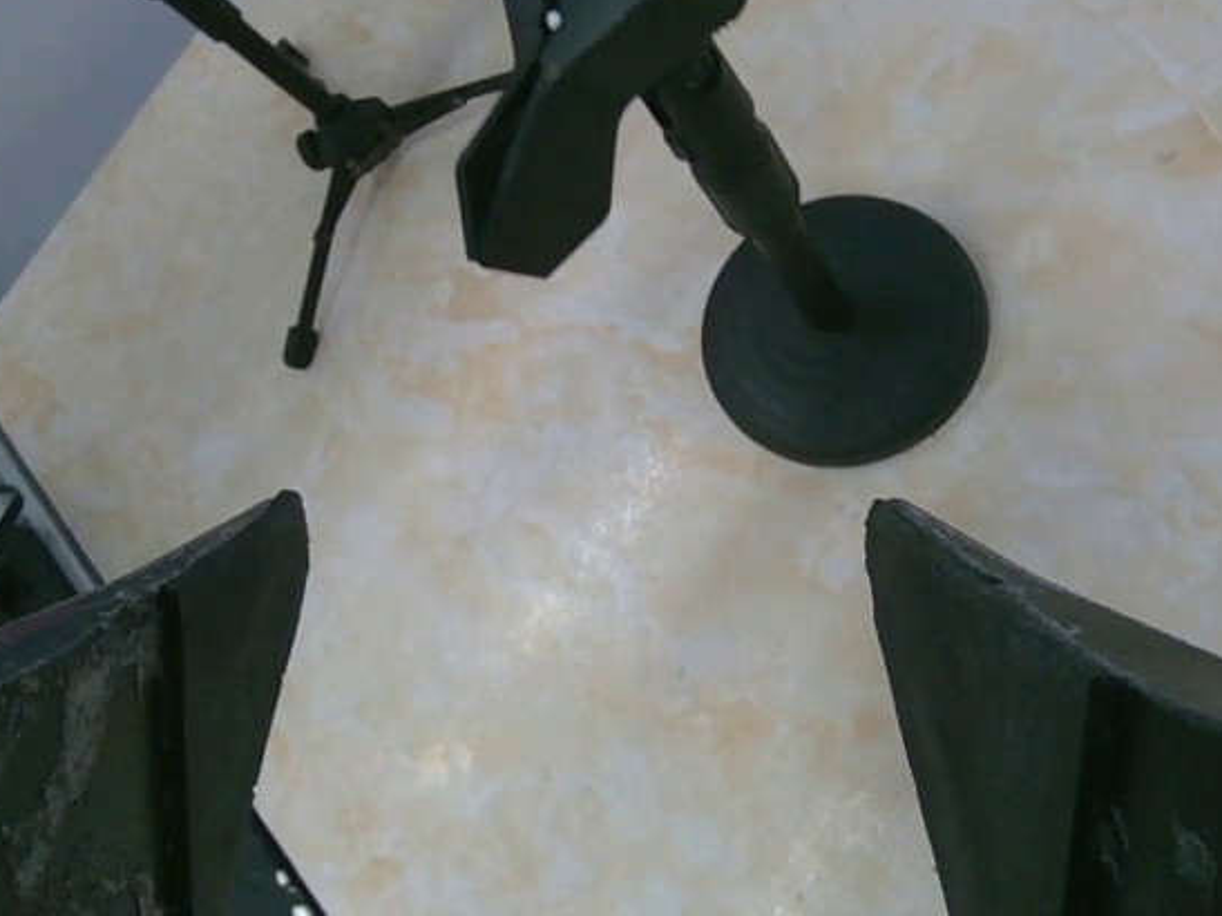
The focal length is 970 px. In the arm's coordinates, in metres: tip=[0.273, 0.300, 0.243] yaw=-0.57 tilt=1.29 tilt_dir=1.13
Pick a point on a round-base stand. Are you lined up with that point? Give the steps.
Round-base stand: pixel (836, 396)
Going straight down, the gripper lands at: (855, 668)
Gap right in the image ~ 0.005 m
Gap up in the image ~ 0.096 m
Image right, in the arm's axes = (cos(yaw), sin(yaw)) = (cos(-0.57), sin(-0.57)) = (0.842, -0.540)
Image up, in the arm's axes = (-sin(yaw), cos(yaw)) = (0.540, 0.842)
Move = gap right * image right + gap up * image up = 0.005 * (0.842, -0.540) + 0.096 * (0.540, 0.842) = (0.056, 0.078) m
New position = tip + move = (0.273, 0.300) + (0.056, 0.078) = (0.329, 0.378) m
Length of the move = sqrt(0.056**2 + 0.078**2) = 0.096 m
Lined up (within 0.02 m)? 0.096 >= 0.02, so no
